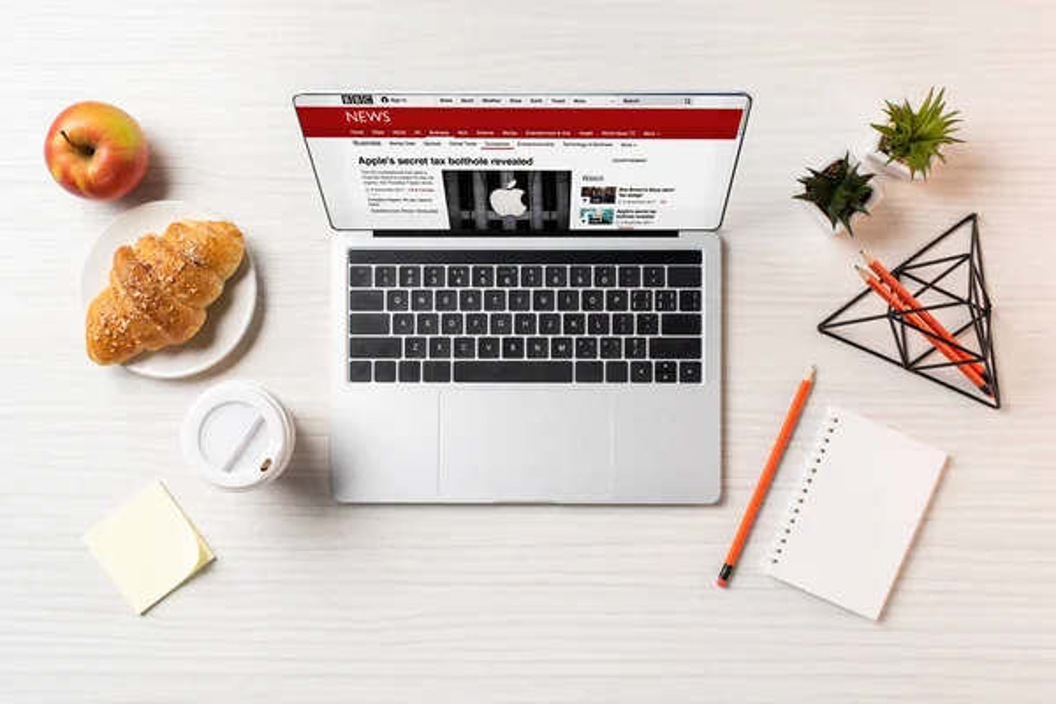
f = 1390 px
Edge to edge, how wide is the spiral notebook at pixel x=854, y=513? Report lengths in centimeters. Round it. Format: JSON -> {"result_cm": 10}
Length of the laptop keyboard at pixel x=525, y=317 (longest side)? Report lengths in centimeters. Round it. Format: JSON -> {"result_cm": 27}
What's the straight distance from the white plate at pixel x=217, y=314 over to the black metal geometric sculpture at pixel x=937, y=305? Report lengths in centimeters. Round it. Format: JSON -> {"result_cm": 55}
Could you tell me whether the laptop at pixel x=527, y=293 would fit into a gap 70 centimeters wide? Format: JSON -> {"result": true}
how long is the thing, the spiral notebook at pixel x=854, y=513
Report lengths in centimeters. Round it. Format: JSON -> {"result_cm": 14}
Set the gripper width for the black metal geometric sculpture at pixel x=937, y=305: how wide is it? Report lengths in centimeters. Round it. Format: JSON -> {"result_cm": 13}
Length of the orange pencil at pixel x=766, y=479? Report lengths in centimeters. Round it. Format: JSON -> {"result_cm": 18}
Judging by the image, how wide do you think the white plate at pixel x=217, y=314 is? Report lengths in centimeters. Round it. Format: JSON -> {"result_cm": 14}
